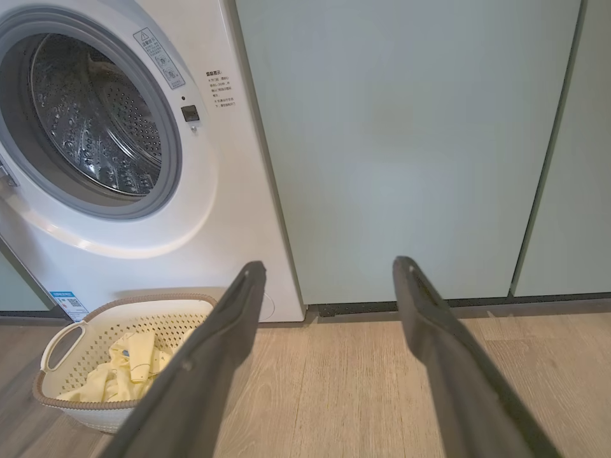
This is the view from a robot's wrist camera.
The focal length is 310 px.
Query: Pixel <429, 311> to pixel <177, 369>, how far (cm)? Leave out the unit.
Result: 6.2
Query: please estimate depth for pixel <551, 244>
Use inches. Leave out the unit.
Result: 20.3
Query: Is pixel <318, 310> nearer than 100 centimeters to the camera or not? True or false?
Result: true
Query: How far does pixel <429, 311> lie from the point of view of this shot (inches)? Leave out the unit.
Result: 3.2
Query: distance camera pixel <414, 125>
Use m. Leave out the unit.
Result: 0.437
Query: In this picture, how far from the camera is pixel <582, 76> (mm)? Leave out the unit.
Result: 372
